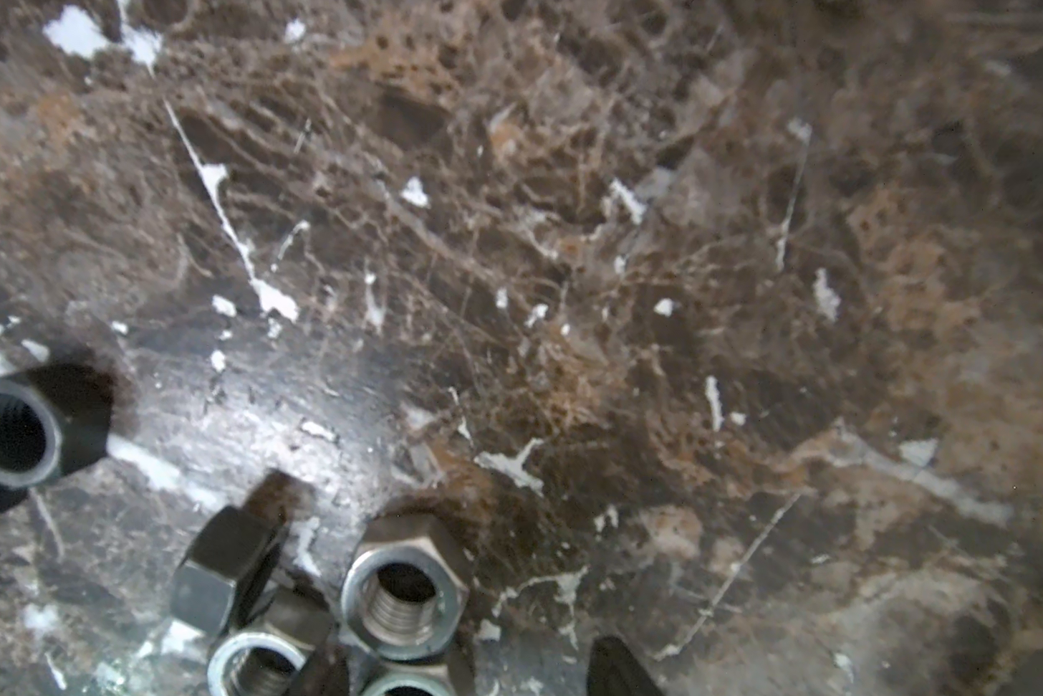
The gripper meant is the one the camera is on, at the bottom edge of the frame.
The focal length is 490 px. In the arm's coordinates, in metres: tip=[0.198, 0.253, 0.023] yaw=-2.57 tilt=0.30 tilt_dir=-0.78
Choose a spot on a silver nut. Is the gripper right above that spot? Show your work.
Silver nut: at (258, 656)
Going straight down, the gripper lands at: (469, 619)
Offset right in the image ≈ -0.046 m
Offset up in the image ≈ -0.007 m
Image right, in the arm's axes = (cos(yaw), sin(yaw)) = (cos(-2.57), sin(-2.57)) = (-0.841, -0.541)
Image up, in the arm's axes = (-sin(yaw), cos(yaw)) = (0.541, -0.841)
Move = offset right × image right + offset up × image up = -0.046 × (-0.841, -0.541) + (-0.007) × (0.541, -0.841) = (0.035, 0.031) m
Goal = tip + move = (0.198, 0.253) + (0.035, 0.031) = (0.233, 0.284) m
Distance to move = √(0.035² + 0.031²) = 0.047 m
Lined up (within 0.02 m)? 0.047 ≥ 0.02, so no
